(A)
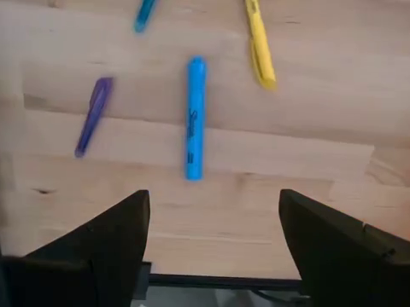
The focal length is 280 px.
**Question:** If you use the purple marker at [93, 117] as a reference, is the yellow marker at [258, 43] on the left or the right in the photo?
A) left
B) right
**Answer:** B) right

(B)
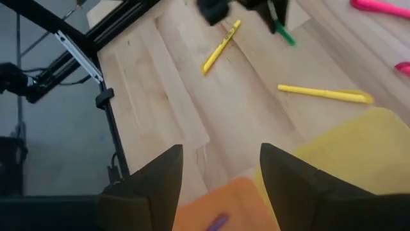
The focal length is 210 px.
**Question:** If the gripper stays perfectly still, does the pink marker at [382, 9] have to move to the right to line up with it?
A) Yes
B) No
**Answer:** B) No

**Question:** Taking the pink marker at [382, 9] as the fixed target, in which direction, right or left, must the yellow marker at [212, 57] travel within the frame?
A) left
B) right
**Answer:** B) right

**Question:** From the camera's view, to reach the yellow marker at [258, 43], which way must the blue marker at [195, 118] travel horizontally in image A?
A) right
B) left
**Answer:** A) right

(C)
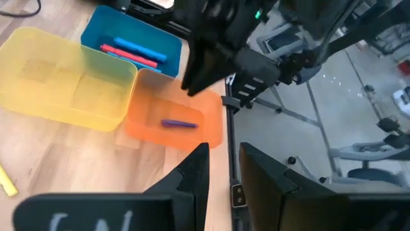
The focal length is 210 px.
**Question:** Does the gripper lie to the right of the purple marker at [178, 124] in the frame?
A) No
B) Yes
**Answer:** B) Yes

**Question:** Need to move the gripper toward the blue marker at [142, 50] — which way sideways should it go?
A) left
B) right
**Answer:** A) left

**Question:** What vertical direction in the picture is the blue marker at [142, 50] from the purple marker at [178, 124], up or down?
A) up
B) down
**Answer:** A) up

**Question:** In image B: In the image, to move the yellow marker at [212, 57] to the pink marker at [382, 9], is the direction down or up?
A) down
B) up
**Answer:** B) up

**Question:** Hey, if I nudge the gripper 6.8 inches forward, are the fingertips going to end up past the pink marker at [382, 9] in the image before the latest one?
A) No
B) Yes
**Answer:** A) No

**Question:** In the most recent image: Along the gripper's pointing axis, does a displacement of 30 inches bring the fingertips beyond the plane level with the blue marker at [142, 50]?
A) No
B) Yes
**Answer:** B) Yes

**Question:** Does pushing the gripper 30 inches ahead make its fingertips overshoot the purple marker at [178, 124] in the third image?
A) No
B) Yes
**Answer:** B) Yes

